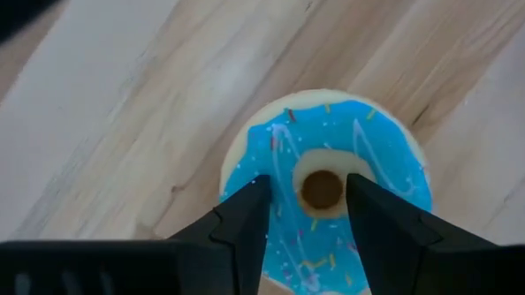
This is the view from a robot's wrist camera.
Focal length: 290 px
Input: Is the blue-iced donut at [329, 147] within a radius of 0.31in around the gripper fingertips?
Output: no
